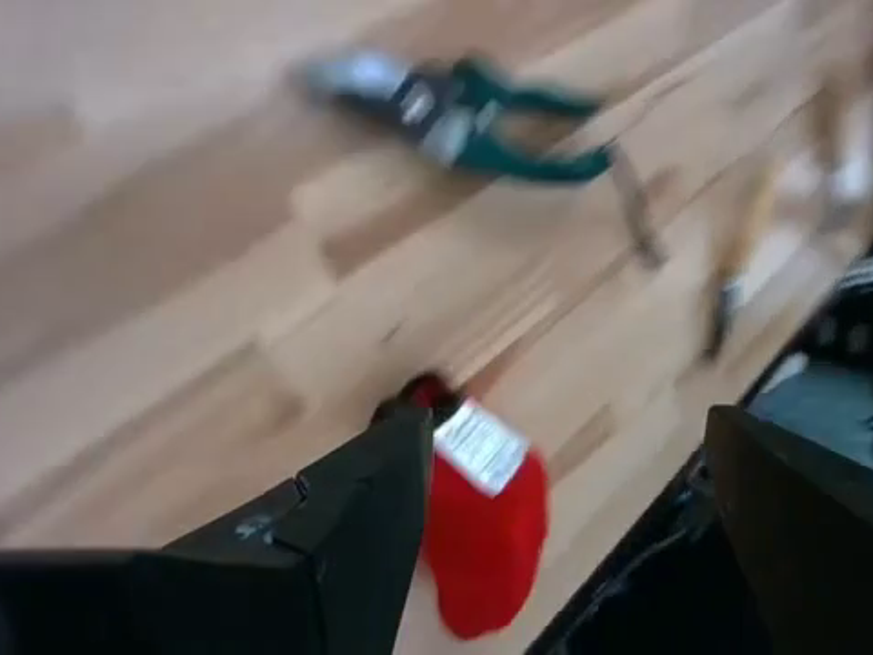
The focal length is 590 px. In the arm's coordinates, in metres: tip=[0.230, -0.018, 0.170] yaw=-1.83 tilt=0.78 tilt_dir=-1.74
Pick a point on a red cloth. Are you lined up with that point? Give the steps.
Red cloth: at (482, 519)
Where the gripper would land if it went straight down: (230, 293)
Offset right in the image ~ 0.082 m
Offset up in the image ~ -0.116 m
Image right, in the arm's axes = (cos(yaw), sin(yaw)) = (cos(-1.83), sin(-1.83)) = (-0.256, -0.967)
Image up, in the arm's axes = (-sin(yaw), cos(yaw)) = (0.967, -0.256)
Move = offset right * image right + offset up * image up = 0.082 * (-0.256, -0.967) + (-0.116) * (0.967, -0.256) = (-0.133, -0.050) m
New position = tip + move = (0.230, -0.018) + (-0.133, -0.050) = (0.097, -0.068) m
Distance to move = sqrt((-0.133)**2 + (-0.050)**2) = 0.142 m
Lined up (within 0.02 m)? 0.142 >= 0.02, so no
